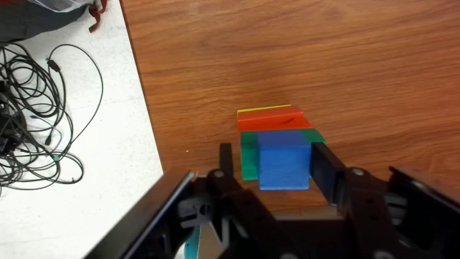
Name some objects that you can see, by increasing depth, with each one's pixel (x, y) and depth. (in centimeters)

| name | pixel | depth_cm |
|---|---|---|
| green block | [312, 135] | 17.9 |
| green block | [249, 142] | 18.5 |
| red block | [294, 121] | 21.2 |
| dark gray bag | [20, 20] | 78.4 |
| black cable bundle | [36, 132] | 113.6 |

